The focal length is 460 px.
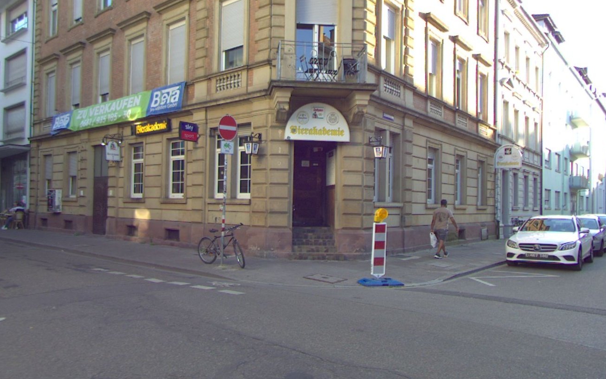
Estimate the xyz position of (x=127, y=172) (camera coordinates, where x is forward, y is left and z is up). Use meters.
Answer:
(17.18, 6.77, 0.64)

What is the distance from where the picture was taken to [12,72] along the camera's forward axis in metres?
24.4

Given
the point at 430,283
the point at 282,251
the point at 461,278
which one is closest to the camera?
the point at 430,283

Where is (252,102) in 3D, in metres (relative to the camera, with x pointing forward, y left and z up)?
(12.95, 1.44, 2.36)

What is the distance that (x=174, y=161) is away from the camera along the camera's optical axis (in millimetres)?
16108

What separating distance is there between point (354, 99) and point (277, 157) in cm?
253

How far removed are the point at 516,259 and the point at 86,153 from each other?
16.7m

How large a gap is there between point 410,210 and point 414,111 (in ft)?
10.5

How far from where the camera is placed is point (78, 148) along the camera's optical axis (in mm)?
19179

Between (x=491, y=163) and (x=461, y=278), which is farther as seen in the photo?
(x=491, y=163)

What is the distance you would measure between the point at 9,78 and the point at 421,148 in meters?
22.8

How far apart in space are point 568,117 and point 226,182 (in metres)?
38.1

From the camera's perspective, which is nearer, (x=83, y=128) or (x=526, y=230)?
(x=526, y=230)

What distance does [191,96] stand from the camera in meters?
14.5

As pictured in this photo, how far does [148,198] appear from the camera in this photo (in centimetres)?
1604

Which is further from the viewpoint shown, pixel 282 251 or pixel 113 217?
pixel 113 217

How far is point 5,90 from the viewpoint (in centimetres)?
2463

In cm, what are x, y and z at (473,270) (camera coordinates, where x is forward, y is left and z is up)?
(1222, -434, -199)

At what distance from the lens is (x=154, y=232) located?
15.6m

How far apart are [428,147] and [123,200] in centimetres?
1173

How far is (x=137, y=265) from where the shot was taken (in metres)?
11.0

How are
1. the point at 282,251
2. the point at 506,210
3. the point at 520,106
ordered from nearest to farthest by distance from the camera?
the point at 282,251 → the point at 506,210 → the point at 520,106

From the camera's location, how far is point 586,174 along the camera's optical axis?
50.9 m
